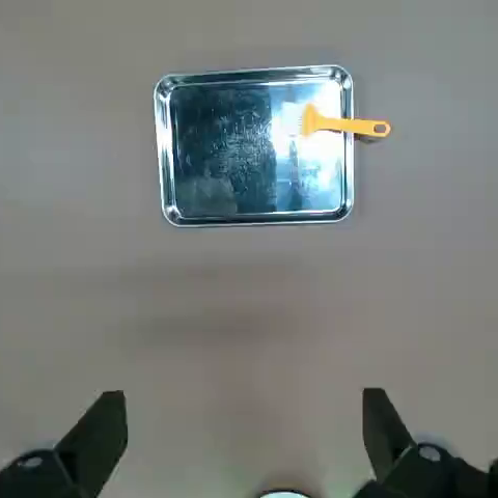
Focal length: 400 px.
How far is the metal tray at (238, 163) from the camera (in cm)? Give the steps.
Real size ≈ 26.6 cm
Opposite edges: (158, 149), (352, 142)
Size in the image = √((352 − 158)² + (149 − 142)²) = 194 px
Distance = focal length × real size ÷ size in the image = 400 × 26.6 ÷ 194 = 54.8 cm
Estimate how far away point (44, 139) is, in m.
0.574
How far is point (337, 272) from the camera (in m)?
0.578
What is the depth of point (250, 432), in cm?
62.9
